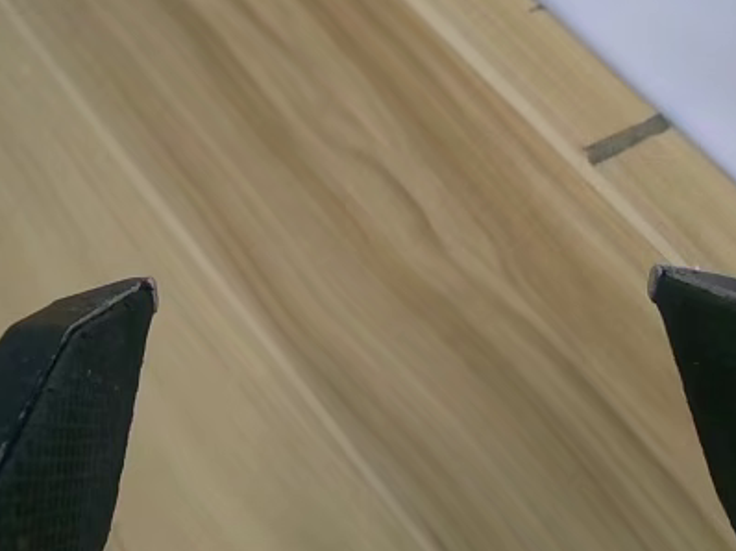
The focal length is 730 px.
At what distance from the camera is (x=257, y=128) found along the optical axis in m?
0.285

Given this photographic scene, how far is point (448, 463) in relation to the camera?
25.5cm

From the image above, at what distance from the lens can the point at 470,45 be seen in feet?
1.032

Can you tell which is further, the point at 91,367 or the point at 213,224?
the point at 213,224

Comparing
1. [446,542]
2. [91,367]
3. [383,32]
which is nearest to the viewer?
[91,367]

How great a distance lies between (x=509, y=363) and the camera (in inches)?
10.64

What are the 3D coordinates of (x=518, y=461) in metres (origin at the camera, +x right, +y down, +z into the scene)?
(0.052, 0.064, 0.259)

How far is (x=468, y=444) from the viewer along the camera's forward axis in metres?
0.259

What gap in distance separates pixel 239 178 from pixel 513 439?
0.139m

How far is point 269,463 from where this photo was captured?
245 millimetres

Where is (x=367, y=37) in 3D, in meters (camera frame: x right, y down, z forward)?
(0.000, -0.103, 0.307)

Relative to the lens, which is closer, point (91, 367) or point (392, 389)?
point (91, 367)

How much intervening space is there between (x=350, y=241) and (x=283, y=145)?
0.156ft

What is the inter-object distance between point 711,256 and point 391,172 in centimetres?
13.4

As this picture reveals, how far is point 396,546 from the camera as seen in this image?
24.4cm

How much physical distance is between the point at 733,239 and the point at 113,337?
0.282 m

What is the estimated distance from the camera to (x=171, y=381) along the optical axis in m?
0.248

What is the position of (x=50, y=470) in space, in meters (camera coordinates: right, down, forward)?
(-0.029, 0.018, 0.068)

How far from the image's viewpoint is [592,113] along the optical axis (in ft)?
1.025

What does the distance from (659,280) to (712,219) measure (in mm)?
224

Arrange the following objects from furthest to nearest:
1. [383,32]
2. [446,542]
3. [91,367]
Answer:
[383,32] → [446,542] → [91,367]

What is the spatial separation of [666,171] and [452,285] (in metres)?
0.111
